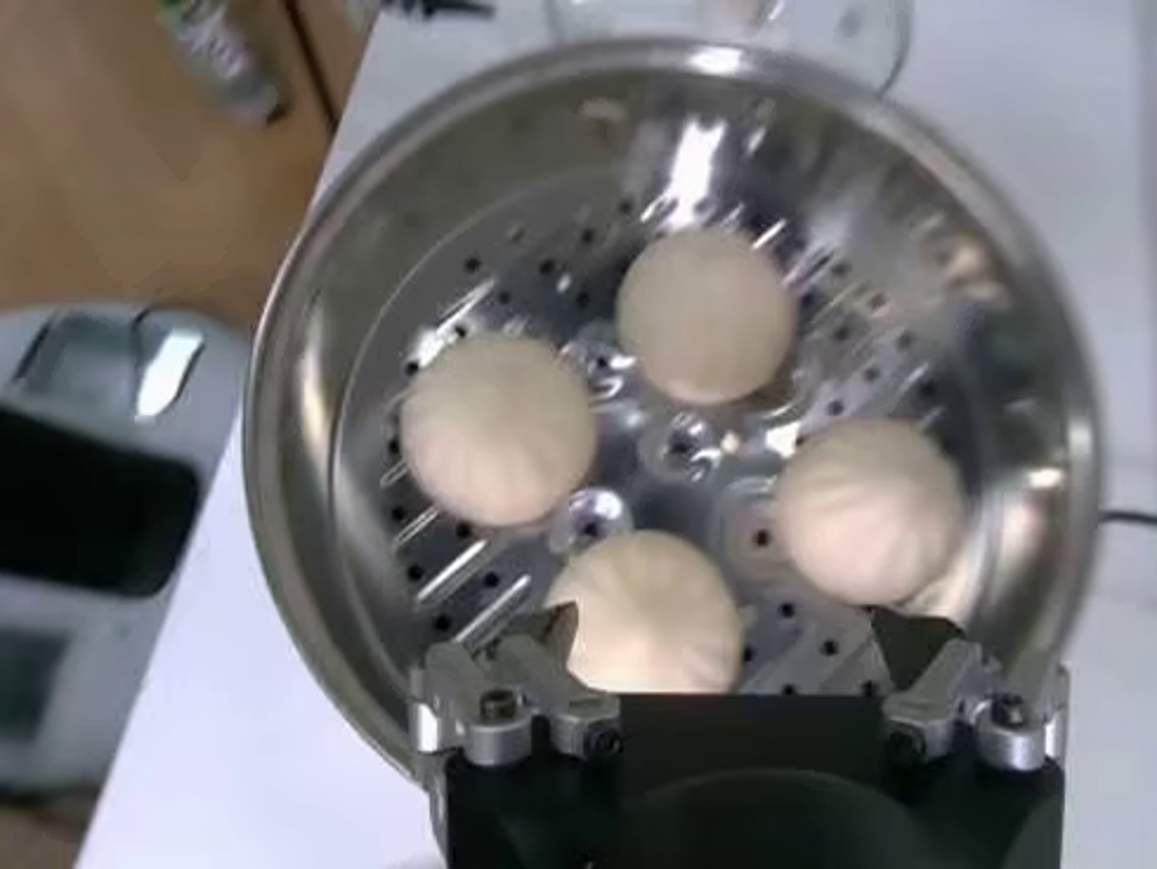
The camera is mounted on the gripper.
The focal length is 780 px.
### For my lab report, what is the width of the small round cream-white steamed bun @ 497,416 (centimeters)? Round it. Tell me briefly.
roughly 7 cm

